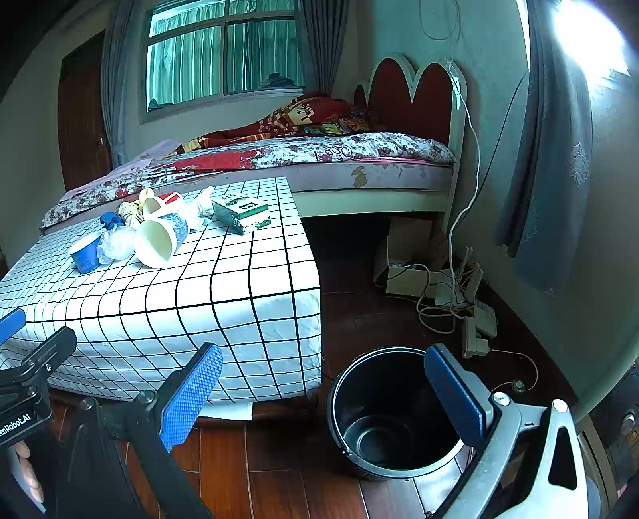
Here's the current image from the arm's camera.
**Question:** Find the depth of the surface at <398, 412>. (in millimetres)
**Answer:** Roughly 479mm.

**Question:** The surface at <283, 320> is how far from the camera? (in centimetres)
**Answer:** Roughly 28.2cm.

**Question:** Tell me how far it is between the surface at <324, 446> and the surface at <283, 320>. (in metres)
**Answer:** Roughly 0.387m.

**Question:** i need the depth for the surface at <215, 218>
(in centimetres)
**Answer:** Roughly 43.0cm.

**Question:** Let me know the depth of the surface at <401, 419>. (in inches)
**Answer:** Roughly 18.8in.

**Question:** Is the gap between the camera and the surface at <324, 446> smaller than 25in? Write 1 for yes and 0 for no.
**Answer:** 1

